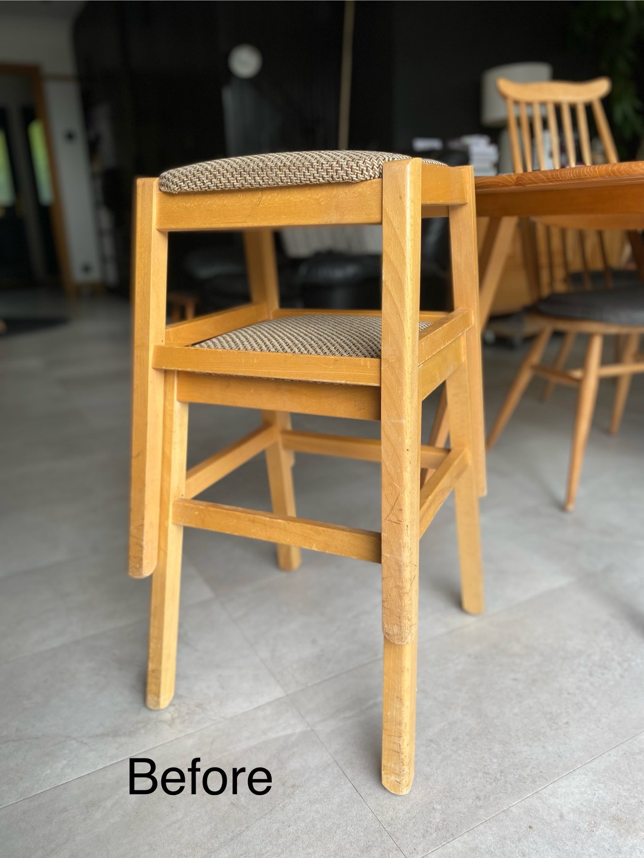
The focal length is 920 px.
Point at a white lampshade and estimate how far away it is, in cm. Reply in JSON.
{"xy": [512, 74], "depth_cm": 426.3}
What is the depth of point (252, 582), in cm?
163.8
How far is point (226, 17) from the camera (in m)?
4.965
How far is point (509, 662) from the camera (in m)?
1.374
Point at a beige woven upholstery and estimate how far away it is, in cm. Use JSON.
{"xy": [277, 171], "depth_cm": 103.0}
